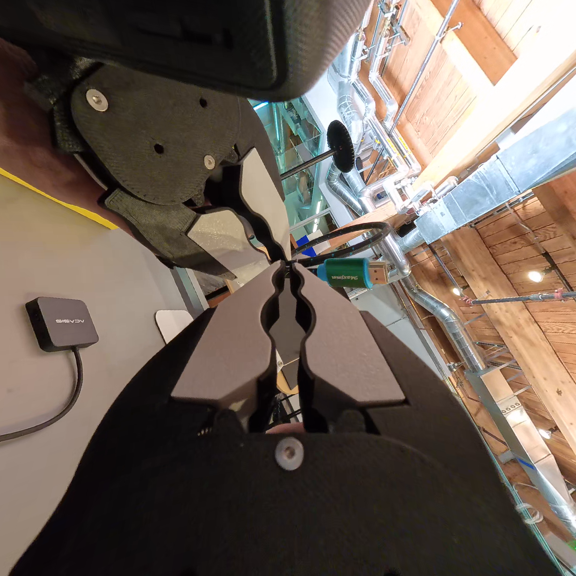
closest between point [139, 262] and point [124, 385]: point [124, 385]
farther from lens, point [179, 233] or point [421, 341]: point [421, 341]
more distant: point [235, 162] or point [273, 358]: point [235, 162]
